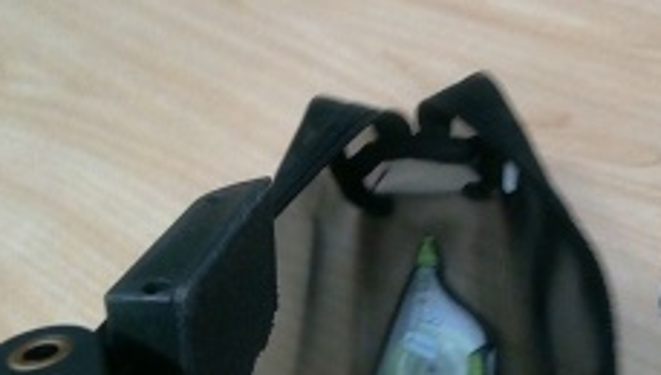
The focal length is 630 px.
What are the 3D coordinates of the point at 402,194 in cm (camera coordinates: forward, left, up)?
(25.6, -3.0, -0.3)

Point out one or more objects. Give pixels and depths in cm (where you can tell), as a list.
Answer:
- pouch [546,226]
- black plastic buckle [411,154]: 23.5 cm

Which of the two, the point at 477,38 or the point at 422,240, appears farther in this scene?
the point at 477,38

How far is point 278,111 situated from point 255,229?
8.48 inches

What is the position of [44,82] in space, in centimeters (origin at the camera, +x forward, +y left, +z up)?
(36.3, 15.3, 5.7)

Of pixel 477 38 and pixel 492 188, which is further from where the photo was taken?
pixel 477 38

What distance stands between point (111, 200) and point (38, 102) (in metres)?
0.094

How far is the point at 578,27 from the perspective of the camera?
288 millimetres

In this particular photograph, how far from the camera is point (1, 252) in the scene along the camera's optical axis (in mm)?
294

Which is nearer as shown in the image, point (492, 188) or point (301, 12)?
point (492, 188)

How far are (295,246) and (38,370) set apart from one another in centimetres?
18.8

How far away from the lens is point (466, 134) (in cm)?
22.2

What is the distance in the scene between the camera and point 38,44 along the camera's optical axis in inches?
15.26

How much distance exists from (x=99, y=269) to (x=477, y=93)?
0.567 feet

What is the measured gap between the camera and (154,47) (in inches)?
14.11

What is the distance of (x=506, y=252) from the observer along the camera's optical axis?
228mm

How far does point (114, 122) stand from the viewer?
328 millimetres

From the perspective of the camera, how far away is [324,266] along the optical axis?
9.65 inches
